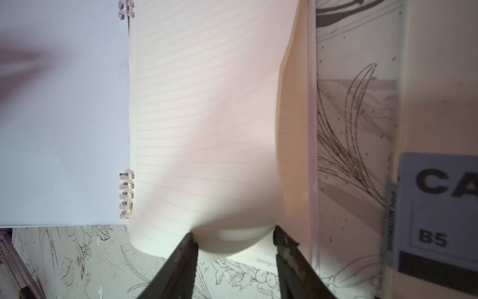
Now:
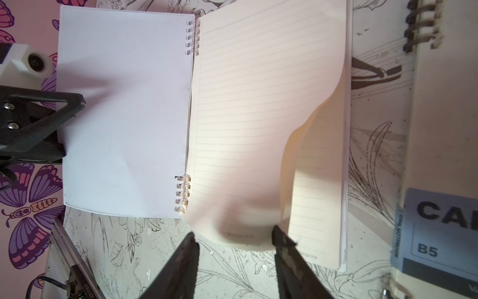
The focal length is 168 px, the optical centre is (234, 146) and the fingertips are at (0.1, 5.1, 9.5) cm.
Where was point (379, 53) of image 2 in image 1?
out of view
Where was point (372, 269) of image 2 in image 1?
[359, 269]
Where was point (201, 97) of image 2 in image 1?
[140, 70]
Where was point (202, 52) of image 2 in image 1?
[137, 12]
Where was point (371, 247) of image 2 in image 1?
[356, 239]
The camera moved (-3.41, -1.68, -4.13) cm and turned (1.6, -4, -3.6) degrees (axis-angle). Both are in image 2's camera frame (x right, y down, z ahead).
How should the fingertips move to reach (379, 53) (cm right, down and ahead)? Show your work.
Match in image 1: out of view, so can't triangulate
Depth by eye ≈ 13.4 cm
Right of the camera ≈ 11.6 cm
Down from the camera ≈ -7.0 cm
Offset = (right, down, depth) - fingertips = (11.6, -7.0, 13.4) - (0.1, 5.1, 9.5) = (11.5, -12.1, 3.9) cm
If I closed now, would that point be between the fingertips? no
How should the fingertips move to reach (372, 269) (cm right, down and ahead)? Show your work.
Match in image 1: (359, 269)
Lens distortion: small, but non-square pixels can throw off triangulation
Depth by eye ≈ 12.9 cm
Right of the camera ≈ 10.6 cm
Down from the camera ≈ 8.8 cm
Offset = (right, down, depth) - fingertips = (10.6, 8.8, 12.9) - (0.1, 5.1, 9.5) = (10.5, 3.7, 3.4) cm
If I closed now, would that point be between the fingertips? no
